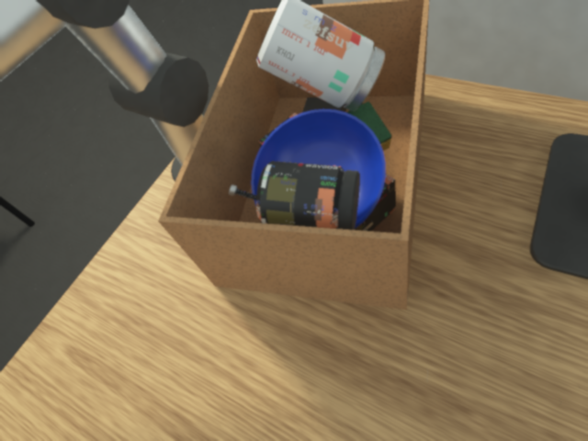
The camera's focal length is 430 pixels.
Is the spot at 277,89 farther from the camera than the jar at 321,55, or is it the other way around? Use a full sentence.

Out of the spot at 277,89 and the jar at 321,55, the one further from the camera is the spot at 277,89.

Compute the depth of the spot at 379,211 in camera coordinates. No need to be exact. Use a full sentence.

The camera's distance to the spot at 379,211 comes out to 0.57 m.

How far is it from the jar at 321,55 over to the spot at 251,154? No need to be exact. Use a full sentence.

Between the jar at 321,55 and the spot at 251,154, the distance is 0.22 m.

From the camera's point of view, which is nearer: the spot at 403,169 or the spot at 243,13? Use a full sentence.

The nearer to the camera, of the spot at 403,169 and the spot at 243,13, is the spot at 403,169.

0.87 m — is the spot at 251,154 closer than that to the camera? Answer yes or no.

yes

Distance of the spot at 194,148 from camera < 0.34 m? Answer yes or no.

no

